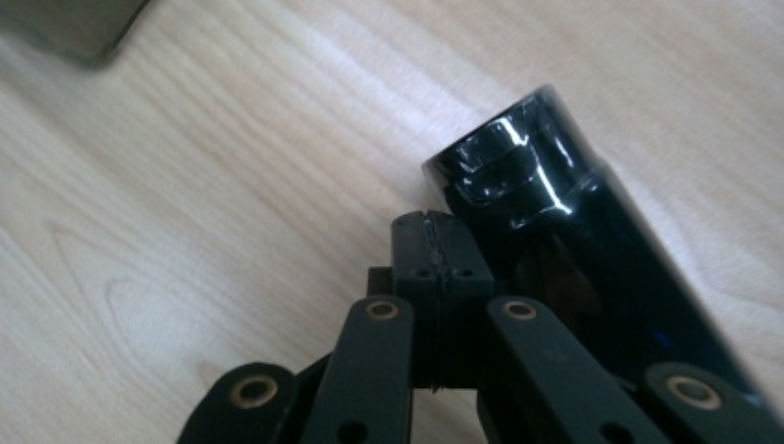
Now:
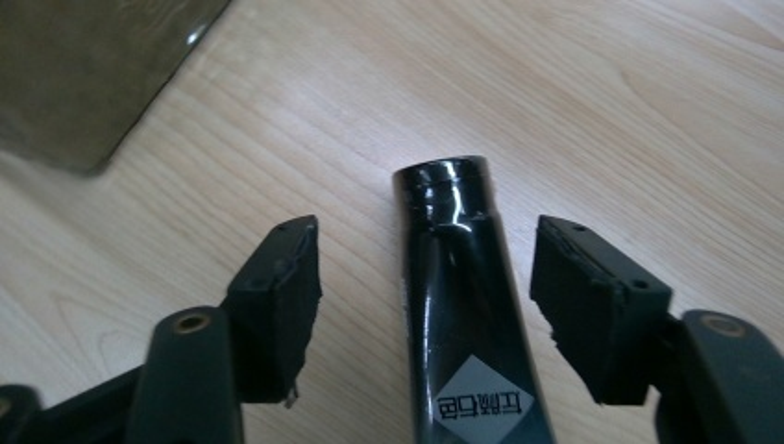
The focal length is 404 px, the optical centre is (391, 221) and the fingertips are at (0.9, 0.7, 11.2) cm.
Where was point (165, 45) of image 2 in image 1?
out of view
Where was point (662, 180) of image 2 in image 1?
out of view
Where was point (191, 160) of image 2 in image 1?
[228, 53]
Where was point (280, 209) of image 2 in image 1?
[351, 131]
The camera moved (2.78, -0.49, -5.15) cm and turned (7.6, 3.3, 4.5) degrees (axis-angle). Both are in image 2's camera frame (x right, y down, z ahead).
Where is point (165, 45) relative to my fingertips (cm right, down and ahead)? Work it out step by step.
In image 1: out of view, so can't triangulate
Depth by eye ≈ 18.3 cm
Right of the camera ≈ -10.4 cm
Down from the camera ≈ -8.1 cm
From the fingertips = (right, down, depth) - fingertips = (-10.4, -8.1, 18.3) - (0.9, 0.7, 11.2) = (-11.3, -8.8, 7.1) cm
Between the fingers? no
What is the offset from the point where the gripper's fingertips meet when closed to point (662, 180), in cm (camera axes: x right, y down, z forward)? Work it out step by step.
In image 1: out of view, so can't triangulate
Depth by eye ≈ 17.6 cm
Right of the camera ≈ 12.0 cm
Down from the camera ≈ -1.8 cm
From the fingertips = (right, down, depth) - fingertips = (12.0, -1.8, 17.6) - (0.9, 0.7, 11.2) = (11.1, -2.5, 6.4) cm
Between the fingers? no
